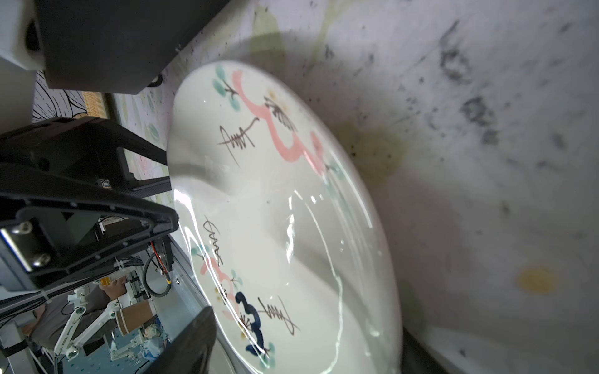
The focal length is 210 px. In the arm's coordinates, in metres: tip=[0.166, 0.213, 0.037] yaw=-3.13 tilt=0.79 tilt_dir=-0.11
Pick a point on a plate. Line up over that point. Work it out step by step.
Plate: at (281, 229)
Where the gripper would land: (317, 293)
Gap right in the image ≈ -0.026 m
Gap up in the image ≈ 0.024 m
Image right, in the arm's axes = (cos(yaw), sin(yaw)) = (cos(-3.13), sin(-3.13)) = (-1.000, -0.012)
Image up, in the arm's axes = (-sin(yaw), cos(yaw)) = (0.012, -1.000)
Move = gap right × image right + gap up × image up = -0.026 × (-1.000, -0.012) + 0.024 × (0.012, -1.000) = (0.026, -0.024) m
Target = tip + move = (0.166, 0.213) + (0.026, -0.024) = (0.192, 0.189) m
Distance to move = √(0.026² + (-0.024)²) = 0.035 m
Already lined up (within 0.02 m)? 0.035 ≥ 0.02, so no
